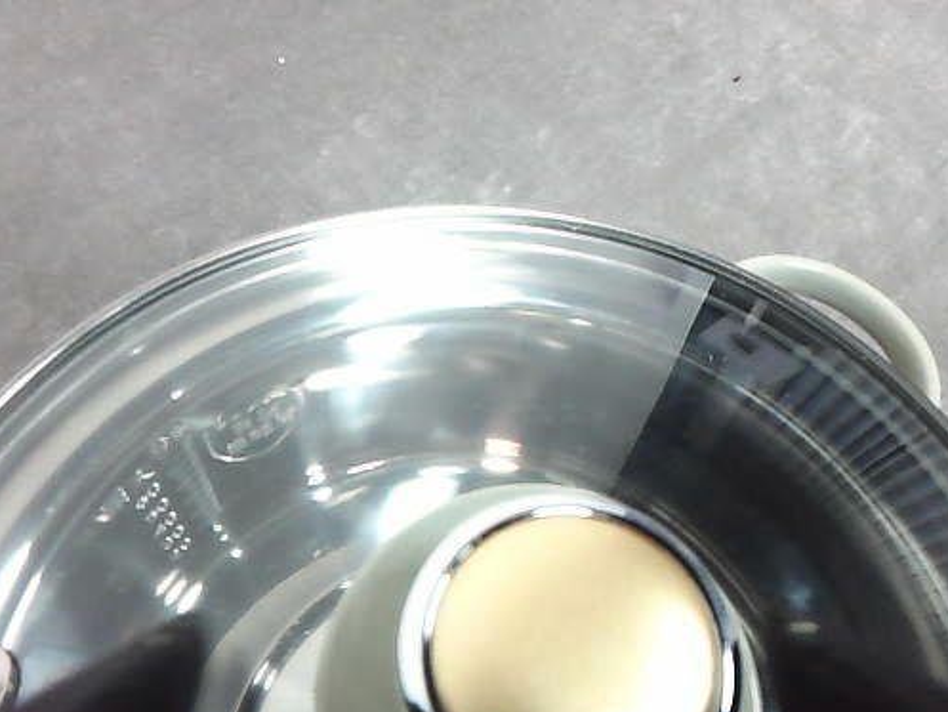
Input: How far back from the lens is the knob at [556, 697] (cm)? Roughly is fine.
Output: 11 cm.
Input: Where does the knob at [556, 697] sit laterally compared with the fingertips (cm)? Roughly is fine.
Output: 1 cm right.
